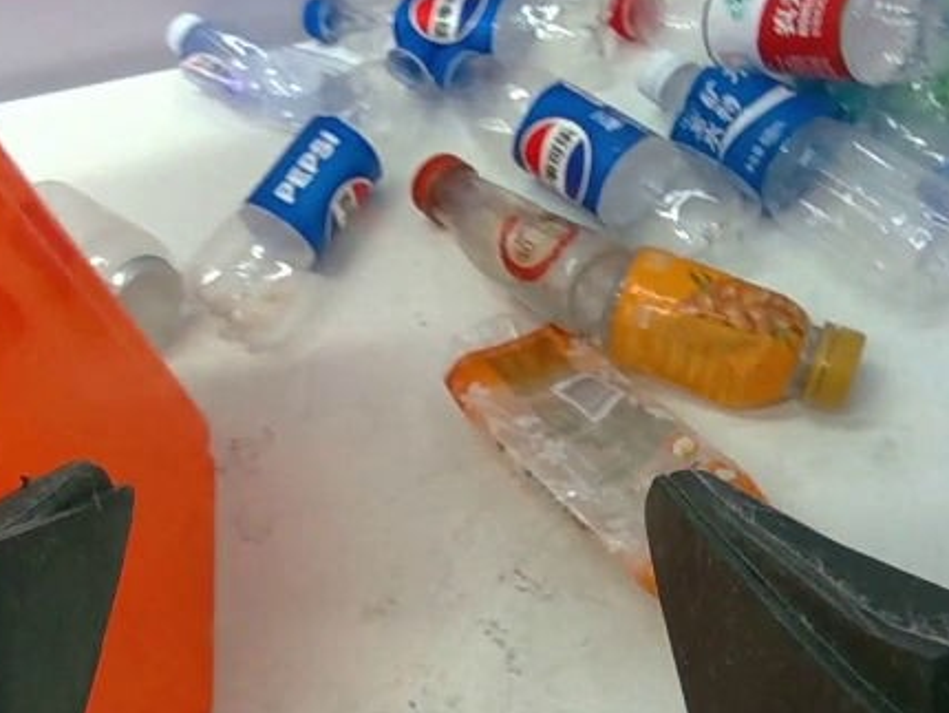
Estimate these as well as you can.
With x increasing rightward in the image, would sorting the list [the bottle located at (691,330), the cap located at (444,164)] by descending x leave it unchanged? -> yes
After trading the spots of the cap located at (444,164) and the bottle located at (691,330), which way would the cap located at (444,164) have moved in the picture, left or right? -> right
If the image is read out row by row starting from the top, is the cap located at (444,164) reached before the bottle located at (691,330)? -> yes
